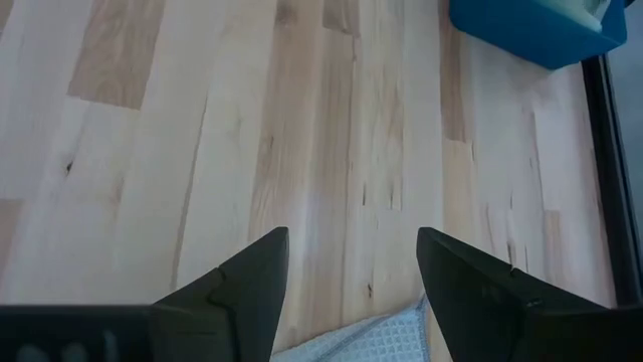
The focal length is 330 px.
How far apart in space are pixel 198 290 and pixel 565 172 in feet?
1.41

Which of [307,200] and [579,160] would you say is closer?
[307,200]

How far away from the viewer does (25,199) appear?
202mm

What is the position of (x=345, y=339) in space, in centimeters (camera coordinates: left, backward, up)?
(-1.6, -24.3, -11.7)

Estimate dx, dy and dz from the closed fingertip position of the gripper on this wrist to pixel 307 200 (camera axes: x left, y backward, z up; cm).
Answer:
(2.3, -15.2, 0.4)

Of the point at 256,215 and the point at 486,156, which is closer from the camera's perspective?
the point at 256,215

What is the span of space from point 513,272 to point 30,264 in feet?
0.83

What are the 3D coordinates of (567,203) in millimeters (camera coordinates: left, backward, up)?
(-270, -358, -23)

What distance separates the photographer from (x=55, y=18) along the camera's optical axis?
0.754 ft

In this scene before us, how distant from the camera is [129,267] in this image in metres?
0.21

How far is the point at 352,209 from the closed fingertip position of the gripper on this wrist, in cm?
16.4

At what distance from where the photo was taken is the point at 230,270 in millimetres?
72

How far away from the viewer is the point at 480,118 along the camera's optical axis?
0.34m

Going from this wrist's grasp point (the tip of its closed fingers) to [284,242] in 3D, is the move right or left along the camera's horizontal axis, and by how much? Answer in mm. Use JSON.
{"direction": "left", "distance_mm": 22}

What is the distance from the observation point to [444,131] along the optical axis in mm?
323

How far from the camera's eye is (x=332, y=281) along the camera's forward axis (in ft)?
0.83

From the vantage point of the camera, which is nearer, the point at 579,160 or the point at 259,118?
the point at 259,118

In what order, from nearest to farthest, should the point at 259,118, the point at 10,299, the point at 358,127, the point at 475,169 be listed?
the point at 10,299, the point at 259,118, the point at 358,127, the point at 475,169

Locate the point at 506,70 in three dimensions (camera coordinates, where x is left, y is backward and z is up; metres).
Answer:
(-0.212, -0.373, 0.129)

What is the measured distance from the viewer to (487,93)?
35.5 centimetres

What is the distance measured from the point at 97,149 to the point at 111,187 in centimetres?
2.8

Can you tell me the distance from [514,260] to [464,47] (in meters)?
0.23

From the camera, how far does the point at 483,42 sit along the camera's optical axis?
371 millimetres

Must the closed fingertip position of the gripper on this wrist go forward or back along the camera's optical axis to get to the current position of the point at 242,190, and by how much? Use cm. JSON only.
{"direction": "forward", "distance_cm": 13.7}

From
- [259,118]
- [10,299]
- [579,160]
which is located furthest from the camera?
[579,160]

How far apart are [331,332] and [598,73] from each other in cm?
45.4

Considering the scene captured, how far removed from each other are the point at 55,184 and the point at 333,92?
0.708ft
